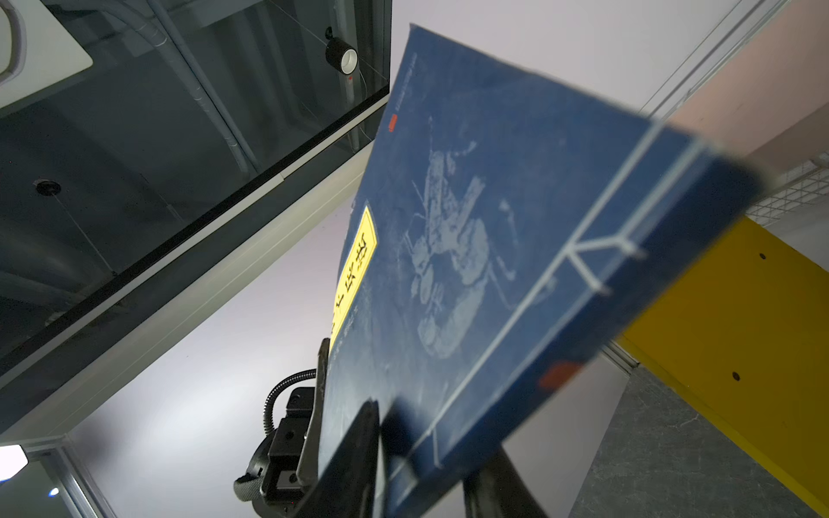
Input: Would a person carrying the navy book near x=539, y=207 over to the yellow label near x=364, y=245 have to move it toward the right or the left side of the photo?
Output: Left.
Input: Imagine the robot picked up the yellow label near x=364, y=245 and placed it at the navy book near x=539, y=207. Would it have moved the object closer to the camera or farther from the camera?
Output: Closer.
